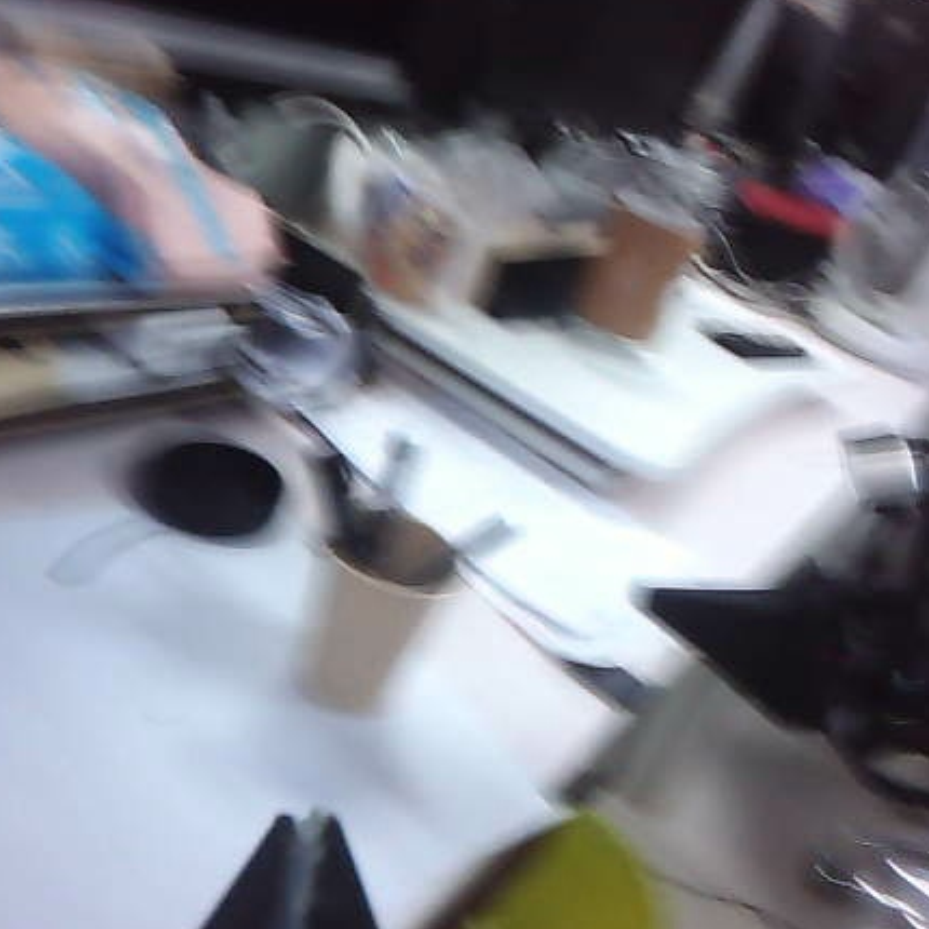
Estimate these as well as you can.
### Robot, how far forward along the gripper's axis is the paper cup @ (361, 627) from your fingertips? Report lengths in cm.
31.4 cm.

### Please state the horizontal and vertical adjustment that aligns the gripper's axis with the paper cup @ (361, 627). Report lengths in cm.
1.6 cm left; 22.6 cm down.

